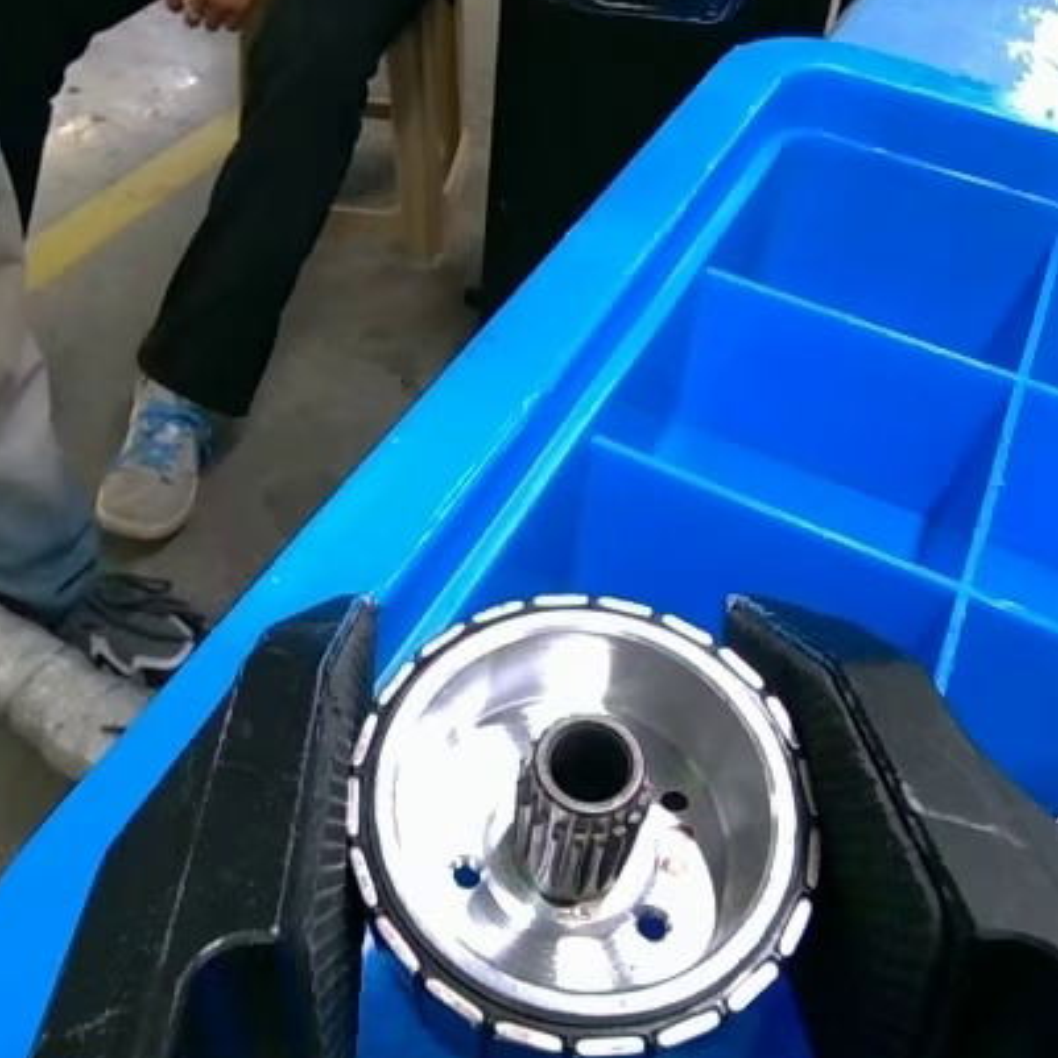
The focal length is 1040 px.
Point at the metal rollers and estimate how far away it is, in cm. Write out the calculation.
Pixel: (581, 858)
Opposite edges: (465, 625), (705, 1032)
Size in pixels = √((705 - 465)² + (1032 - 625)²) = 472 px
Actual size ≈ 3.5 cm
Depth = focal length · actual size / size in pixels = 1040 · 3.5 / 472 = 7.7 cm
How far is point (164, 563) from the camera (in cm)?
109.6
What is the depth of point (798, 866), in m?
0.07
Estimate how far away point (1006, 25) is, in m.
0.37
